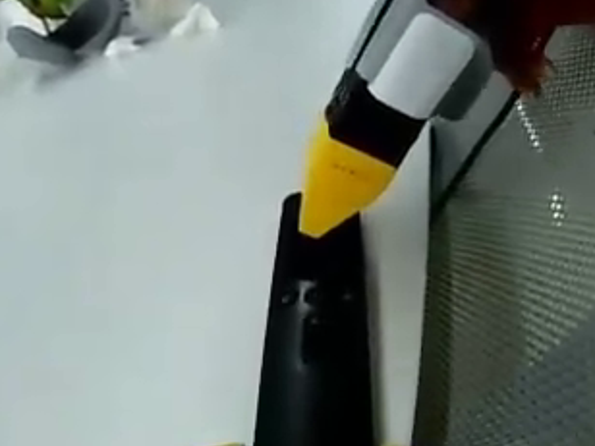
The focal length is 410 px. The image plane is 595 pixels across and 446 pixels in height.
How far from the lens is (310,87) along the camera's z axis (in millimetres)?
321

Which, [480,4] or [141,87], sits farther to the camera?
[141,87]

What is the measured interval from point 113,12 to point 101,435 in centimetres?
53.8

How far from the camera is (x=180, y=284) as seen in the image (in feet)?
0.576

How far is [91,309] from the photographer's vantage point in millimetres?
166

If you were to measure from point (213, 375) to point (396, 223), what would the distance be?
113mm

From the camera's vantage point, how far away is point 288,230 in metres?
0.173

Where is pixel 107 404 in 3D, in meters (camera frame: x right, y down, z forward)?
(-0.074, 0.068, 0.133)

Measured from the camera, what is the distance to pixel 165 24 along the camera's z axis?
49.3cm

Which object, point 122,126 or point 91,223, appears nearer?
point 91,223

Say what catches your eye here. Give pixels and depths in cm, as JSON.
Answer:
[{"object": "black remote control", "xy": [313, 348], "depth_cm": 12.9}, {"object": "white table", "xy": [28, 269], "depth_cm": 18.8}]

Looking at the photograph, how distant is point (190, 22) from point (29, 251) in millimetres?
387

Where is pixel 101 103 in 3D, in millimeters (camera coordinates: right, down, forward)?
(-183, -113, 339)

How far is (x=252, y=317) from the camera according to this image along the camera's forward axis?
0.161 metres

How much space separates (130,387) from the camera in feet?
0.454

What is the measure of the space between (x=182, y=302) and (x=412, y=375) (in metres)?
0.098

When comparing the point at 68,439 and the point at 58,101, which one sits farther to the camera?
the point at 58,101

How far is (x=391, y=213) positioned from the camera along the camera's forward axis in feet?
0.664
